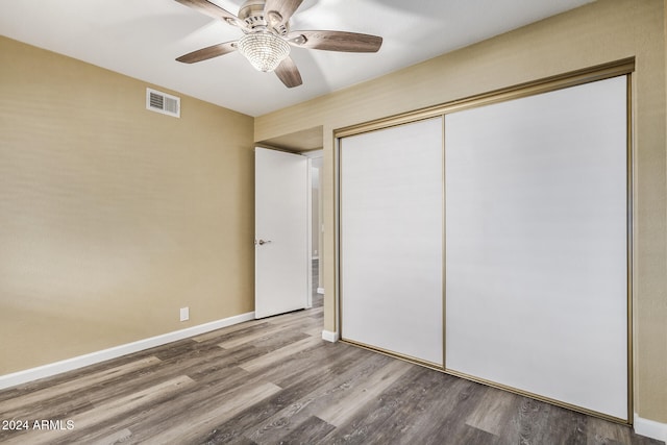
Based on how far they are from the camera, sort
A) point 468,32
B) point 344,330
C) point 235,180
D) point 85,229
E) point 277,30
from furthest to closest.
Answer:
1. point 235,180
2. point 344,330
3. point 85,229
4. point 468,32
5. point 277,30

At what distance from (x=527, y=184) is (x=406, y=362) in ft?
5.68

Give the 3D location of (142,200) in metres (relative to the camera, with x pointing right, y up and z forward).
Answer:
(-1.82, 0.21, 2.97)

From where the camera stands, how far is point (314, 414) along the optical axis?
1.96m

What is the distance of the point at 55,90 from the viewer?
8.12 ft

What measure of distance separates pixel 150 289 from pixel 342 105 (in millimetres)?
2600

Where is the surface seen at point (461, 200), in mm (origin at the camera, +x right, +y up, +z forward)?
(999, 171, 2443)

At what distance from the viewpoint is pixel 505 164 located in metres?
2.24

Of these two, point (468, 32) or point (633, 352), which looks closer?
point (633, 352)

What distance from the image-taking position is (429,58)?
8.31ft

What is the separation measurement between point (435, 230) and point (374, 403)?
1.37 m

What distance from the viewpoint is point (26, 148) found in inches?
92.0

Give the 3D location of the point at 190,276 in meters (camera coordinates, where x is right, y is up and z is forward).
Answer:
(-1.54, -0.58, 3.36)

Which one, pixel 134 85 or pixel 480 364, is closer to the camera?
pixel 480 364

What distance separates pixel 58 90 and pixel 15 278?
4.89 feet

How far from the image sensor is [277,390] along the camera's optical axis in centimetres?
225

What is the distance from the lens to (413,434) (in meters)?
1.79

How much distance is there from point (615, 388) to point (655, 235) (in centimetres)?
95

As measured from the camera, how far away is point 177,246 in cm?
325

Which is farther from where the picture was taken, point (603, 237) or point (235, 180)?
point (235, 180)

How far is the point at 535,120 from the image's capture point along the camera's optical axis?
7.02 feet

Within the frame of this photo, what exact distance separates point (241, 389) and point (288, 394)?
0.36 meters

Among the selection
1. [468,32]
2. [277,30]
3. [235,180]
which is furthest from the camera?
[235,180]
